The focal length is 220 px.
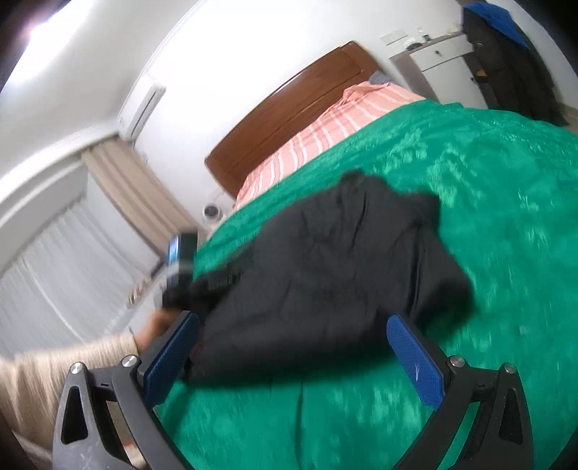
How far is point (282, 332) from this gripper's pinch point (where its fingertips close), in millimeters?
48

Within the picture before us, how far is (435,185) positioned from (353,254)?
0.17 meters

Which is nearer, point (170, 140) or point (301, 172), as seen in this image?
point (301, 172)

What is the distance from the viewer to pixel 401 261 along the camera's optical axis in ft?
0.47

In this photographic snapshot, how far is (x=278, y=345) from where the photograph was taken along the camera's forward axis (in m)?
0.16

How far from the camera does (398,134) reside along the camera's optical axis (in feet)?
1.56

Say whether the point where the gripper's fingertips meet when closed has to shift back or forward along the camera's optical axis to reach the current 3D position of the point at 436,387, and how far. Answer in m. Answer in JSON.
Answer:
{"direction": "back", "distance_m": 0.076}

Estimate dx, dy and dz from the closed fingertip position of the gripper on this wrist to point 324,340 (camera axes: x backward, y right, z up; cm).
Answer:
(-1.8, 2.1, -2.8)

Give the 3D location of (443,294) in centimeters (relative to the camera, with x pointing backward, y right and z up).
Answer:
(-11.8, 9.6, -3.0)

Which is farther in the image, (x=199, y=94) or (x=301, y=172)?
(x=199, y=94)

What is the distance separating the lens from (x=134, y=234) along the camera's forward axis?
199.8cm

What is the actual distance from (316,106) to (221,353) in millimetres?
1729

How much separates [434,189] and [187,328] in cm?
29.5

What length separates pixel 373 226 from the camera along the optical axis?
17.7 cm

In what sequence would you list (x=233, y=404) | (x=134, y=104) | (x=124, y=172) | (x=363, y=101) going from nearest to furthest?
(x=233, y=404) → (x=363, y=101) → (x=134, y=104) → (x=124, y=172)

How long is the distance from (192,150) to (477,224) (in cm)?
237.0

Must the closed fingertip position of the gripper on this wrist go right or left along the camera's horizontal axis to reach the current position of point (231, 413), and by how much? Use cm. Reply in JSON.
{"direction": "left", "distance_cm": 6.4}

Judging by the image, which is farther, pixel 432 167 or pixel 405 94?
pixel 405 94

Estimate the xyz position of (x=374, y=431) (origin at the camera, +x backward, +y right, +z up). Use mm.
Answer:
(-97, 51, -114)

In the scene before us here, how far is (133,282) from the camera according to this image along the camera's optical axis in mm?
2184

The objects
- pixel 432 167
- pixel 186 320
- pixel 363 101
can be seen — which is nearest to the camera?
pixel 186 320

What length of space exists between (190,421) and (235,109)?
2.07 meters

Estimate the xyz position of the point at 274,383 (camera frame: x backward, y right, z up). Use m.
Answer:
(-0.183, -0.017, -0.127)

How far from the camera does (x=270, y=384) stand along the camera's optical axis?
184mm

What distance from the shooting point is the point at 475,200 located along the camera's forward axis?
0.17m

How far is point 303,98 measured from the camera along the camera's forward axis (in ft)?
4.72

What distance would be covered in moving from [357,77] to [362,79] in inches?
1.69
